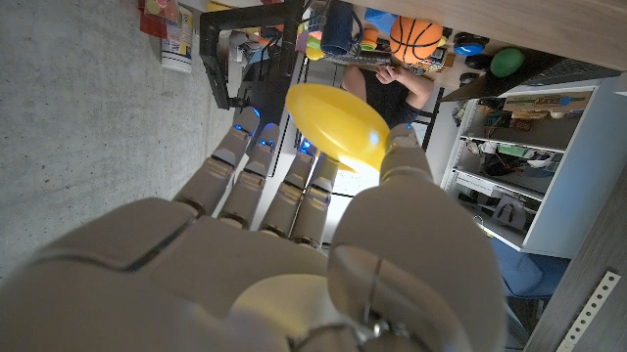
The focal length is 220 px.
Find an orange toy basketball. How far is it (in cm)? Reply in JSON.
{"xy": [414, 33], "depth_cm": 48.1}
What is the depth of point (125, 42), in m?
0.699
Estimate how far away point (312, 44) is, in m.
0.747
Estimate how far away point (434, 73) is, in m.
0.972
